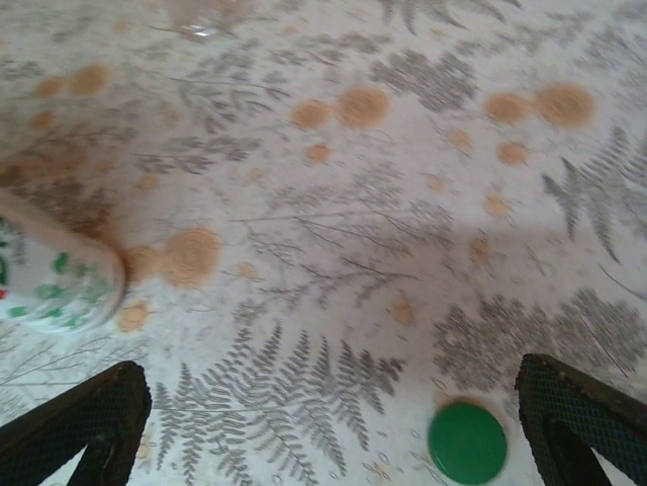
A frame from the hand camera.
Question: Turning the picture 90 degrees clockwise into portrait, which half would hold the green cap @ (468, 446), the bottom or top?
Answer: bottom

Question: If you flipped this picture across its horizontal axis, on which side of the white bottle @ (62, 277) would the green cap @ (468, 446) be: left or right?
Answer: right

Question: If someone slid the white bottle @ (62, 277) farther out on the gripper's same side, would it move left or right as seen by the camera?
Answer: left

